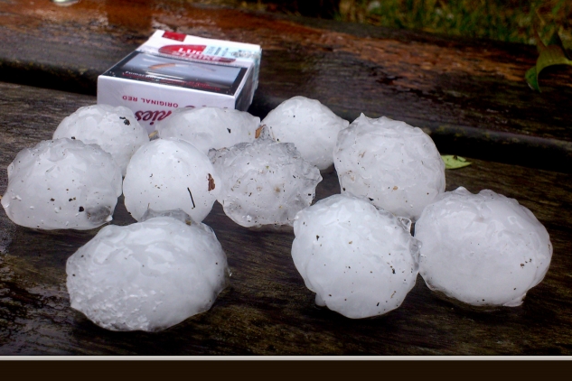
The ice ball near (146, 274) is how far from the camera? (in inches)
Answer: Around 10.7 in.
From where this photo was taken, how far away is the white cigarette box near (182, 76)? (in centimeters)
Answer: About 39.7 cm from the camera.
